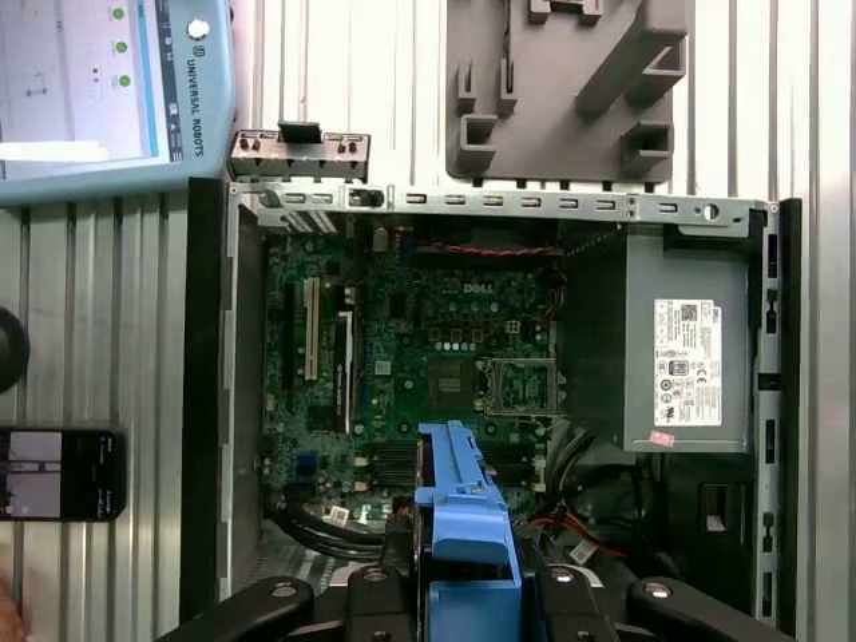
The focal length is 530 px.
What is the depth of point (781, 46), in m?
0.493
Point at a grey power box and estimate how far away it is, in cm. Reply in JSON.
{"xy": [658, 333], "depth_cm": 32.3}
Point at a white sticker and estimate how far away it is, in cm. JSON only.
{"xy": [688, 324], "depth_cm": 32.3}
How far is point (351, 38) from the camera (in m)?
0.472
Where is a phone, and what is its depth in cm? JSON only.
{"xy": [60, 475], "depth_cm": 44.5}
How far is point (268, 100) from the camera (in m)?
0.468
